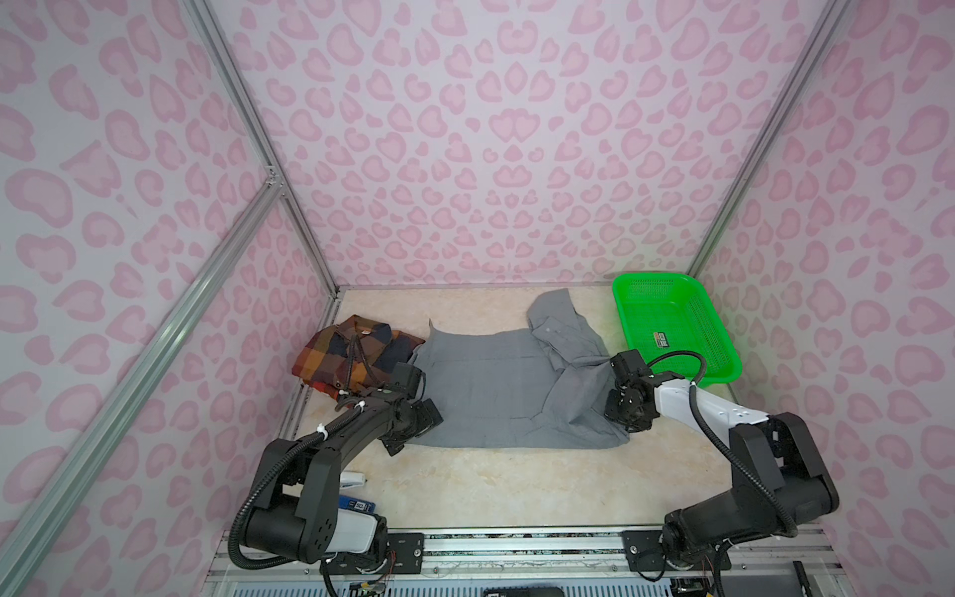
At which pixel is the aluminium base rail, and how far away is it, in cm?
(579, 563), 74.0 cm
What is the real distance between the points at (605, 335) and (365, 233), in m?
0.771
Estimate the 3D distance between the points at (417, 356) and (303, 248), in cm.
48.8
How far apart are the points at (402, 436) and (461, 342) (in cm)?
35.0
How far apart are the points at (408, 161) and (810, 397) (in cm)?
108.3
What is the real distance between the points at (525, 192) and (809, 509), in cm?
86.0
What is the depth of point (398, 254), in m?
1.166
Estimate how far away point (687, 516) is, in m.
0.635
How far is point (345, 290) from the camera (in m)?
1.237
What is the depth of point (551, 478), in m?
0.844
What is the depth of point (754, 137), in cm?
90.2
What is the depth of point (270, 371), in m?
0.941
